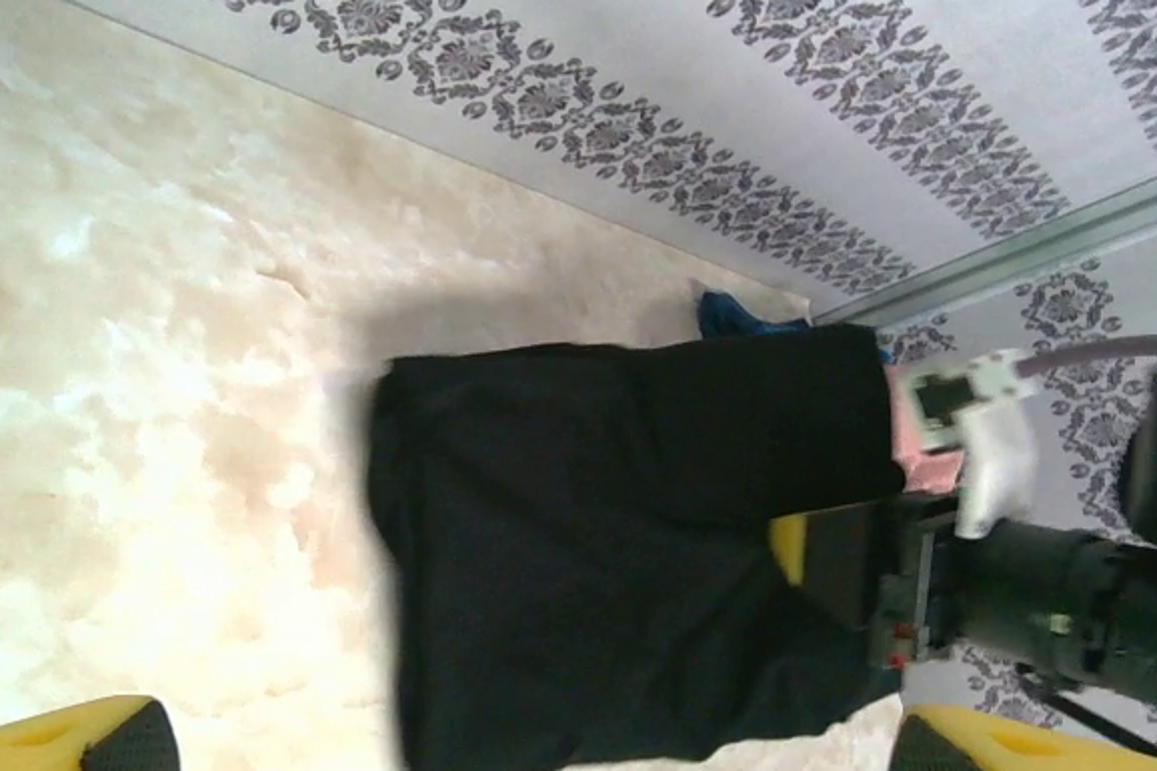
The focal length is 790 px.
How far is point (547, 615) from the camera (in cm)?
38.7
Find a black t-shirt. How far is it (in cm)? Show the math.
Location: (601, 547)
Opposite edges: (616, 347), (670, 758)
Span in the image = sqrt((670 - 616)^2 + (758 - 347)^2) = 415 px
Physical span ≈ 22.1 cm
Distance = focal length * physical span / span in the image = 790 * 22.1 / 415 = 42.1 cm
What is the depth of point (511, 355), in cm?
41.4
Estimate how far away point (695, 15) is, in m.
0.415
